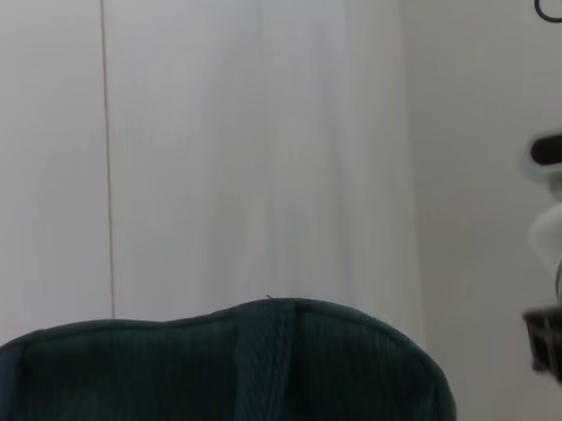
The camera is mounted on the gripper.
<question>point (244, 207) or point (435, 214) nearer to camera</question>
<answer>Point (244, 207)</answer>
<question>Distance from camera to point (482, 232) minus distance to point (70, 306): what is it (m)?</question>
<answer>0.97 m</answer>
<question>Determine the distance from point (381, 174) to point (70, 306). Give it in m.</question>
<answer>0.93 m</answer>
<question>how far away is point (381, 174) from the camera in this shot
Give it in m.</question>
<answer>1.46 m</answer>
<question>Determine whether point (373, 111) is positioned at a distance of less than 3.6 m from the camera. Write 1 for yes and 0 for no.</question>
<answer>1</answer>
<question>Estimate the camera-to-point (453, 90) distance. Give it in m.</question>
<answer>1.64 m</answer>
